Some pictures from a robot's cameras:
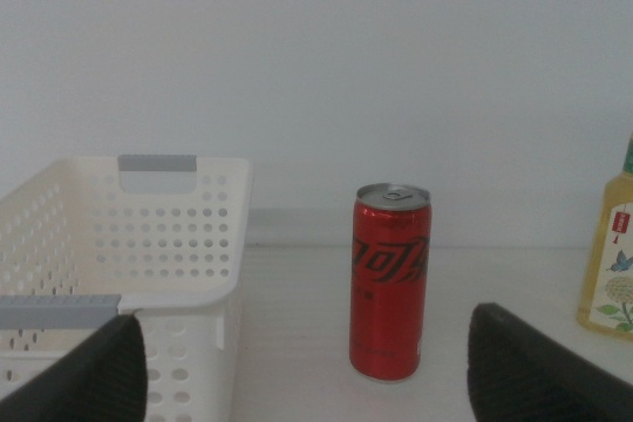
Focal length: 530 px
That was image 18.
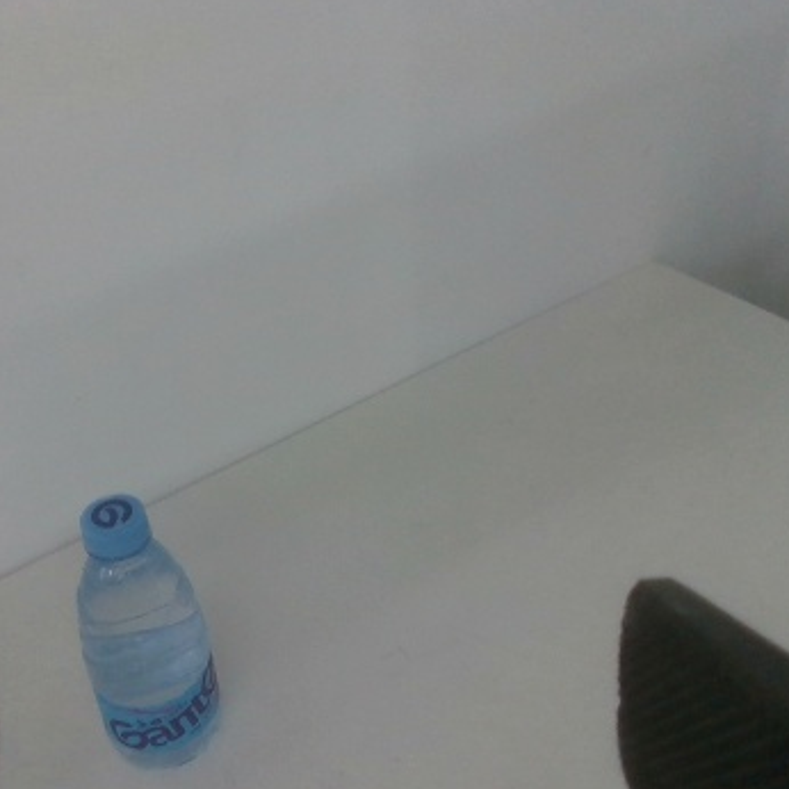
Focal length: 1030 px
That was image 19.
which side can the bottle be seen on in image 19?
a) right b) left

b

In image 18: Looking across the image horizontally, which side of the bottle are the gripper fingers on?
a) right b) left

b

